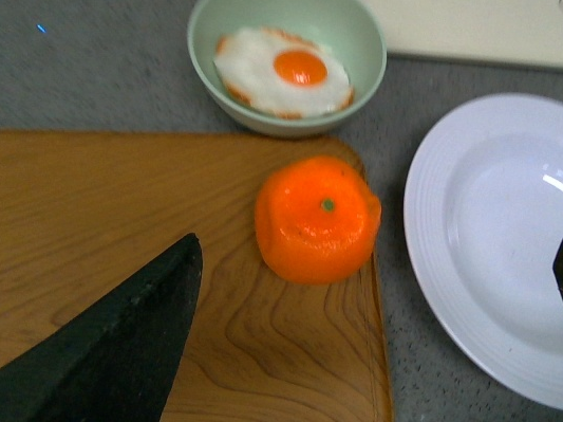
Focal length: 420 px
fingertip approach distance the orange: 10 centimetres.
hand lateral shift for the orange: Left 2 centimetres.
